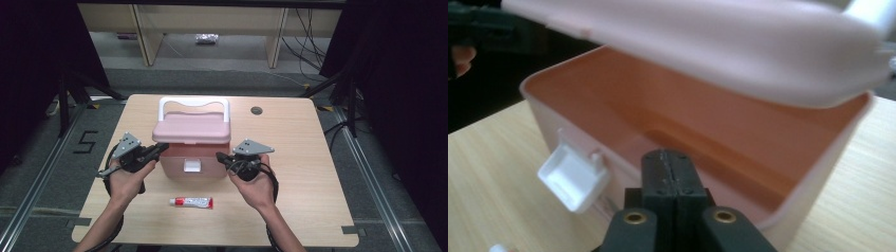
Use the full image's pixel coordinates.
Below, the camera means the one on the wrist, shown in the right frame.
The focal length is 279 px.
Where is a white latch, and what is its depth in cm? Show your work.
Position in the image: (574, 175)
Endpoints: (558, 197), (588, 157)
Apparent size = sqrt((588 - 558)^2 + (197 - 157)^2) = 50 px
True size: about 2.9 cm
Depth = focal length * true size / apparent size = 279 * 2.9 / 50 = 16.2 cm
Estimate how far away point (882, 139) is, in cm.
31.6
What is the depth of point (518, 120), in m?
0.418
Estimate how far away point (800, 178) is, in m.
0.246
